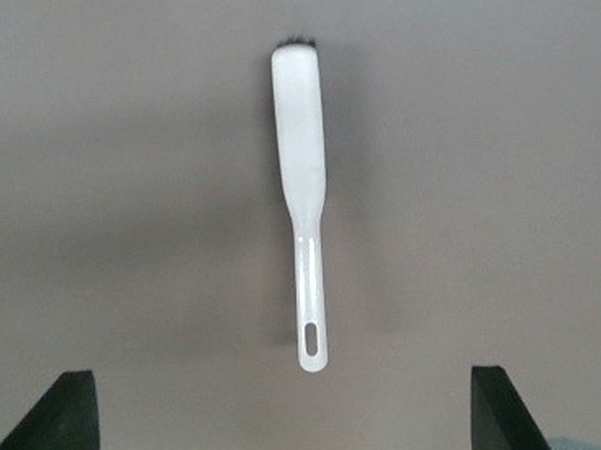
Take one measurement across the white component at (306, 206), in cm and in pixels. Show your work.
True size ≈ 29.3 cm
Endpoints: (293, 43), (320, 369)
Size in pixels = √((320 − 293)² + (369 − 43)²) = 327 px
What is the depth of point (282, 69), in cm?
51.7
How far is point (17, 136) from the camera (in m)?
0.58
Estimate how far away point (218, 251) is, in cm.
59.9
